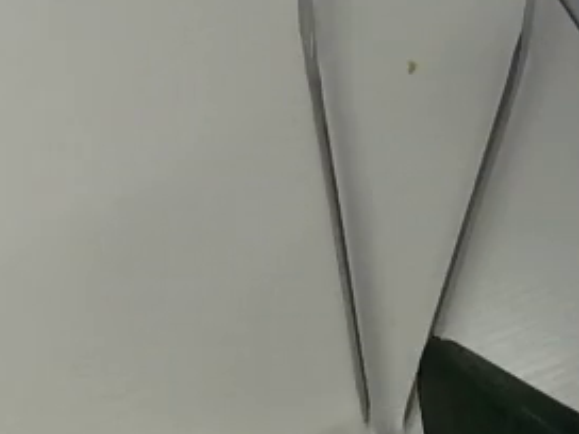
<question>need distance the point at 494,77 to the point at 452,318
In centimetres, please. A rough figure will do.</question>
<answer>approx 14 centimetres</answer>
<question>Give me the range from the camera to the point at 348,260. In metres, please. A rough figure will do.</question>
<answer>0.46 metres, roughly.</answer>
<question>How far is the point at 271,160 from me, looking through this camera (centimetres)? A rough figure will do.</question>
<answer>48 centimetres from the camera.</answer>
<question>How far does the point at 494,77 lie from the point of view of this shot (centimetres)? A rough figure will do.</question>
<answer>Approximately 48 centimetres.</answer>
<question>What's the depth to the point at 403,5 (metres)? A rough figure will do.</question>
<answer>0.50 metres or so.</answer>
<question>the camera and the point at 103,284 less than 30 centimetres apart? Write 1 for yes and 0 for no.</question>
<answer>0</answer>
